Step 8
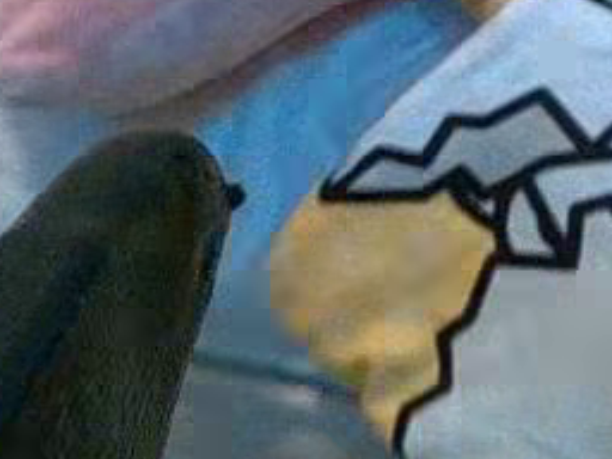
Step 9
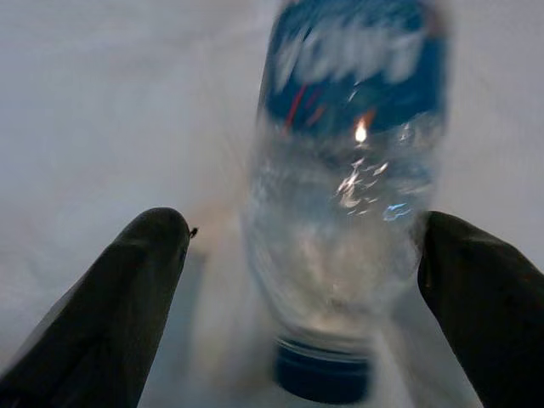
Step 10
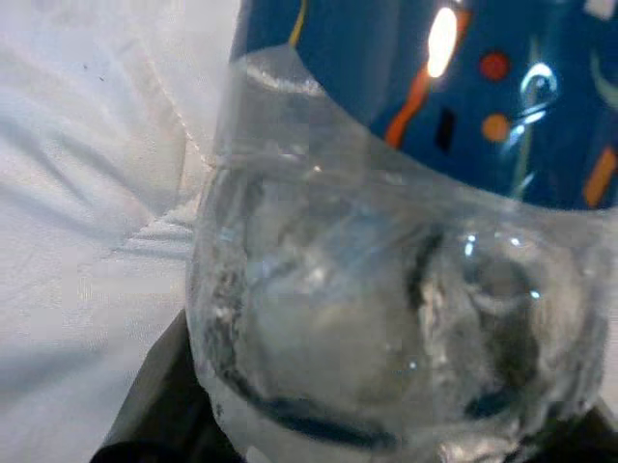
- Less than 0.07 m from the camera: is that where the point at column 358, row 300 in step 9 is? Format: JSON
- {"answer": false}
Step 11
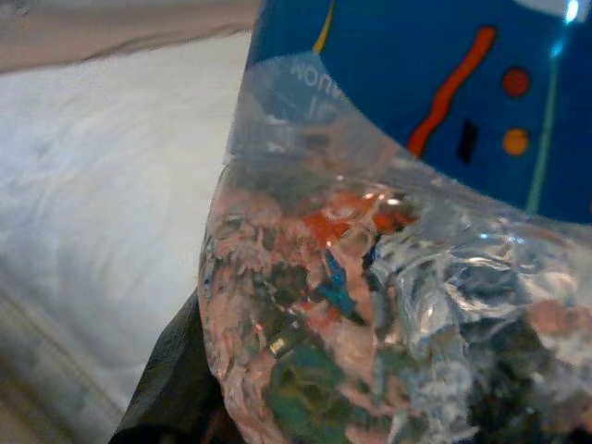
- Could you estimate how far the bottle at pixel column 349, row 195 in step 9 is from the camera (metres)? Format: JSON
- {"answer_m": 0.09}
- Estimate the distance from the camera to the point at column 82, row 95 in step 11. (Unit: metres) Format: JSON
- {"answer_m": 0.49}
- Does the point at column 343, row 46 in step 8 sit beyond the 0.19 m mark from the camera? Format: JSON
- {"answer": true}
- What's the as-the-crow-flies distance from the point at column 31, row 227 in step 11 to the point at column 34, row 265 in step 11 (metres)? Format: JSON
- {"answer_m": 0.04}
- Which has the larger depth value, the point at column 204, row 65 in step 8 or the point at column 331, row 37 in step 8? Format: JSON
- {"answer": "point at column 331, row 37 in step 8"}
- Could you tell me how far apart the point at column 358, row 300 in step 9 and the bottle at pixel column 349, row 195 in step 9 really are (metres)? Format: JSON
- {"answer_m": 0.03}
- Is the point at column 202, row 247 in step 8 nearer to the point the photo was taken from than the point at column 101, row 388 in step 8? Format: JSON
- {"answer": false}
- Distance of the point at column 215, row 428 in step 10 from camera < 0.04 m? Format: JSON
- {"answer": false}
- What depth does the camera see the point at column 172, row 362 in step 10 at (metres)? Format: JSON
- {"answer_m": 0.07}
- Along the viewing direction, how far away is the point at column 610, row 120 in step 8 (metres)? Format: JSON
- {"answer_m": 0.29}
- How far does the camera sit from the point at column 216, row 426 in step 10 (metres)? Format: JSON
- {"answer_m": 0.07}
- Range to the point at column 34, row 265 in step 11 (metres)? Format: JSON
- {"answer_m": 0.31}
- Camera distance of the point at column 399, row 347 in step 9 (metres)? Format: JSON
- {"answer_m": 0.09}
